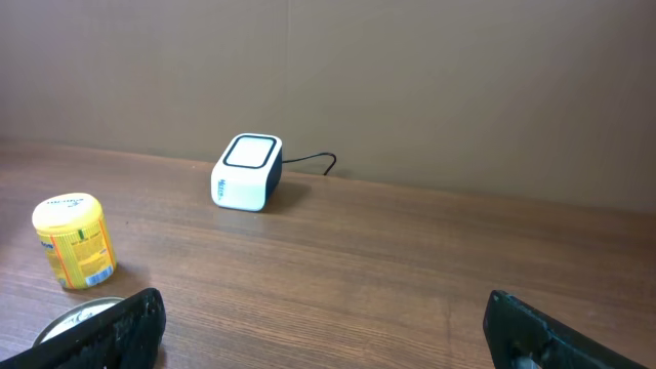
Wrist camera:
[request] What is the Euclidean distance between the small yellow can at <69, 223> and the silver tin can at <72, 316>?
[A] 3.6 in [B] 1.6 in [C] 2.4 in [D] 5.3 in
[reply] [A] 3.6 in
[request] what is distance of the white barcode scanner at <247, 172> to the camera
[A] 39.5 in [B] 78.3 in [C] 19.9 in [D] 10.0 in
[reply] [C] 19.9 in
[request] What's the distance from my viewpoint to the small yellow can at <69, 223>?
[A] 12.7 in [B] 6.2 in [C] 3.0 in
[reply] [A] 12.7 in
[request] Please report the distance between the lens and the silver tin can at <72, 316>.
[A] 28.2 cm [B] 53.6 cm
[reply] [A] 28.2 cm
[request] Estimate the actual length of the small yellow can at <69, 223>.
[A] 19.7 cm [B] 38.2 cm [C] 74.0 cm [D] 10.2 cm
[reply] [D] 10.2 cm
